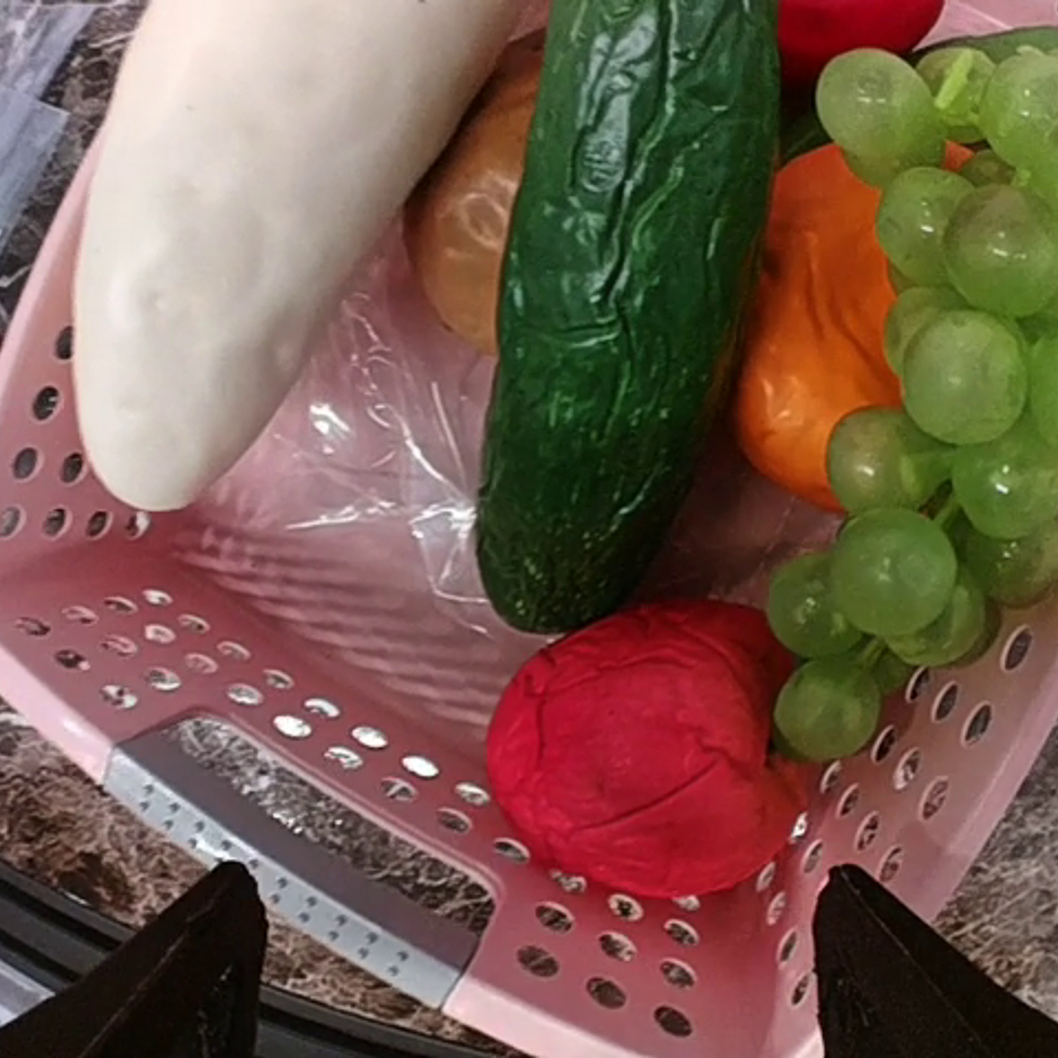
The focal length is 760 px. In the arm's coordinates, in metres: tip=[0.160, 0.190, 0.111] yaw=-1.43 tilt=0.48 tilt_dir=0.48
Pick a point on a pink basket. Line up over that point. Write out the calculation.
Pink basket: at (60, 574)
Going straight down, the gripper lands at: (577, 812)
Gap right in the picture ~ -0.133 m
Gap up in the picture ~ 0.041 m
Picture right, in the arm's axes = (cos(yaw), sin(yaw)) = (cos(-1.43), sin(-1.43)) = (0.140, -0.990)
Picture up, in the arm's axes = (-sin(yaw), cos(yaw)) = (0.990, 0.140)
Move = gap right * picture right + gap up * picture up = -0.133 * (0.140, -0.990) + 0.041 * (0.990, 0.140) = (0.022, 0.137) m
New position = tip + move = (0.160, 0.190) + (0.022, 0.137) = (0.182, 0.327) m
Distance to move = sqrt(0.022**2 + 0.137**2) = 0.139 m
Already lined up (within 0.02 m)? 0.139 >= 0.02, so no
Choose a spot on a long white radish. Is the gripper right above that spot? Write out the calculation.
Long white radish: at (276, 126)
Going straight down, the gripper lands at: (577, 812)
Gap right in the picture ~ -0.044 m
Gap up in the picture ~ 0.117 m
Picture right, in the arm's axes = (cos(yaw), sin(yaw)) = (cos(-1.43), sin(-1.43)) = (0.140, -0.990)
Picture up, in the arm's axes = (-sin(yaw), cos(yaw)) = (0.990, 0.140)
Move = gap right * picture right + gap up * picture up = -0.044 * (0.140, -0.990) + 0.117 * (0.990, 0.140) = (0.110, 0.060) m
New position = tip + move = (0.160, 0.190) + (0.110, 0.060) = (0.270, 0.250) m
Distance to move = sqrt(0.110**2 + 0.060**2) = 0.125 m
Lined up (within 0.02 m)? 0.125 >= 0.02, so no
